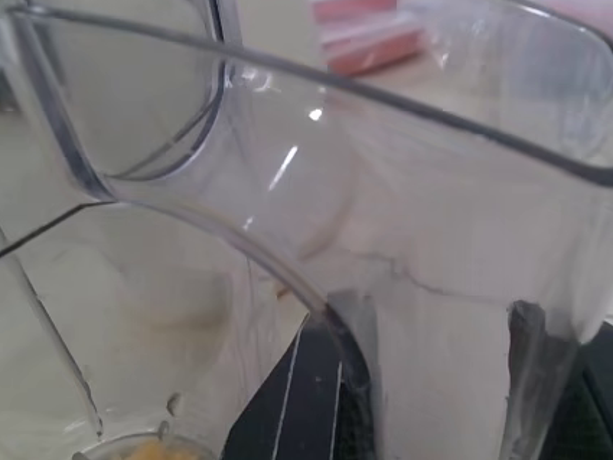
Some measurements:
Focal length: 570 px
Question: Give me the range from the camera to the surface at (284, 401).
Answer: 2.5 inches.

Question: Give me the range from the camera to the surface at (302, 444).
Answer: 2.3 inches.

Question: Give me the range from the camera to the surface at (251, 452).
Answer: 2.3 inches.

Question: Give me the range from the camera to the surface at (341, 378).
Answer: 2.7 inches.

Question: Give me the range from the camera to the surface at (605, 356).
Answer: 2.7 inches.

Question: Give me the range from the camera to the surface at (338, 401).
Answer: 2.6 inches.

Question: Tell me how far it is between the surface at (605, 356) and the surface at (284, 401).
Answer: 1.6 inches.

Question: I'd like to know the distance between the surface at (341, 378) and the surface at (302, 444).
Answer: 0.4 inches.

